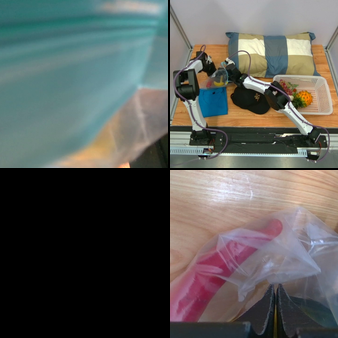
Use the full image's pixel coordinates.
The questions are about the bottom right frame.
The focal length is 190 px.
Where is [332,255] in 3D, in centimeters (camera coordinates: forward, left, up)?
(16.0, -6.8, -0.1)

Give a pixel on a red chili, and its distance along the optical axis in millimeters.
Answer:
[213,276], 122 millimeters

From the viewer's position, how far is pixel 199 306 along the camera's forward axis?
12.3 centimetres

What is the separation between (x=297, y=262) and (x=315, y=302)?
0.142ft

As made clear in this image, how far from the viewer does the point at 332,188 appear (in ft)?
0.456

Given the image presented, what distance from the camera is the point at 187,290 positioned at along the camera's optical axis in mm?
119

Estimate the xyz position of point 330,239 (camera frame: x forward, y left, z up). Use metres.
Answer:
(0.158, -0.064, 0.012)

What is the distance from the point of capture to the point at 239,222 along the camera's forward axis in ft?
0.405

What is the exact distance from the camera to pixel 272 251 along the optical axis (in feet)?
0.433

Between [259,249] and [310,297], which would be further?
[310,297]

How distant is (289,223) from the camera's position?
135 mm

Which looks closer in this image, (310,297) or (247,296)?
(247,296)

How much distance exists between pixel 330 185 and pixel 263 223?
58 mm

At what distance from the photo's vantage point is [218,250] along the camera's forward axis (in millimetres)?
120

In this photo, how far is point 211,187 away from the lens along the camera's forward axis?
106 millimetres

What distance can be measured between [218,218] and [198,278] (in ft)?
0.124

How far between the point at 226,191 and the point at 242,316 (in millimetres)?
67

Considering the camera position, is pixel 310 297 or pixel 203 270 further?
pixel 310 297
